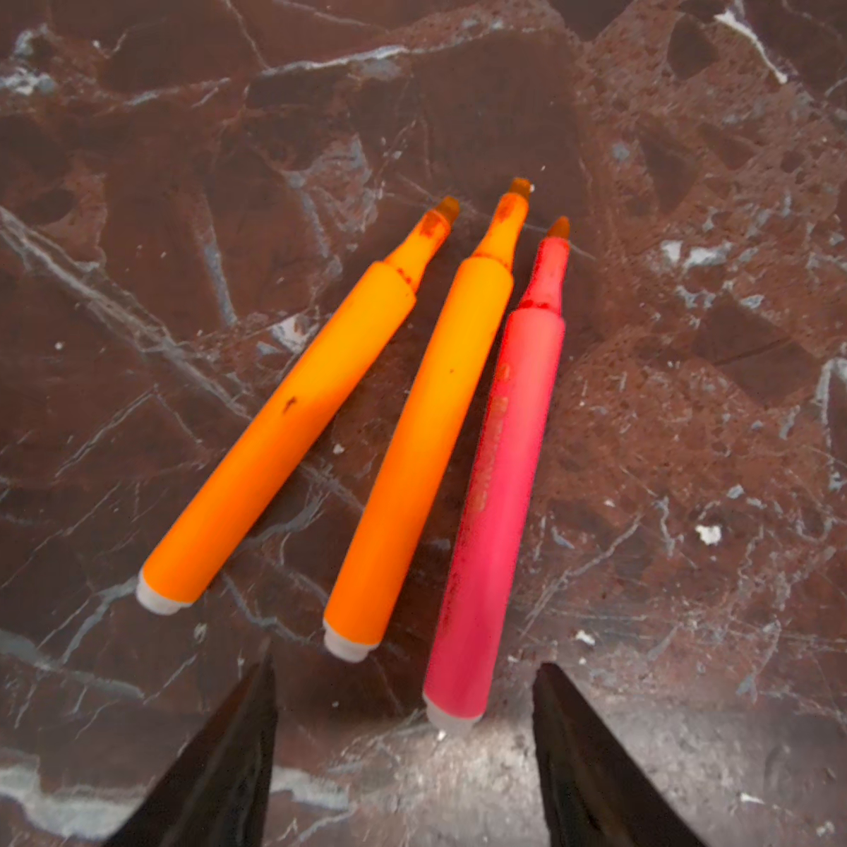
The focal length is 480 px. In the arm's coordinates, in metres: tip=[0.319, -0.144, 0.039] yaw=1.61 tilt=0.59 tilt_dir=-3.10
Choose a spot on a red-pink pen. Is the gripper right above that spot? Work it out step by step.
Red-pink pen: at (466, 645)
Where the gripper would land: (402, 641)
Gap right in the image ≈ 0.015 m
Gap up in the image ≈ 0.003 m
Image right, in the arm's axes = (cos(yaw), sin(yaw)) = (cos(1.61), sin(1.61)) = (-0.039, 0.999)
Image up, in the arm's axes = (-sin(yaw), cos(yaw)) = (-0.999, -0.039)
Move = gap right * image right + gap up * image up = 0.015 * (-0.039, 0.999) + 0.003 * (-0.999, -0.039) = (-0.004, 0.015) m
Target = tip + move = (0.319, -0.144) + (-0.004, 0.015) = (0.315, -0.129) m
Length of the move = sqrt((-0.004)^2 + 0.015^2) = 0.016 m
Lined up (within 0.02 m)? 0.016 < 0.02, so yes
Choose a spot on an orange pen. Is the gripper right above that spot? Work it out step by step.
Orange pen: at (409, 478)
Where the gripper would land: (402, 641)
Gap right in the image ≈ 0.003 m
Gap up in the image ≈ 0.041 m
Image right, in the arm's axes = (cos(yaw), sin(yaw)) = (cos(1.61), sin(1.61)) = (-0.039, 0.999)
Image up, in the arm's axes = (-sin(yaw), cos(yaw)) = (-0.999, -0.039)
Move = gap right * image right + gap up * image up = 0.003 * (-0.039, 0.999) + 0.041 * (-0.999, -0.039) = (-0.041, 0.001) m
Target = tip + move = (0.319, -0.144) + (-0.041, 0.001) = (0.278, -0.143) m
Length of the move = sqrt((-0.041)^2 + 0.001^2) = 0.041 m
Lined up (within 0.02 m)? 0.041 >= 0.02, so no
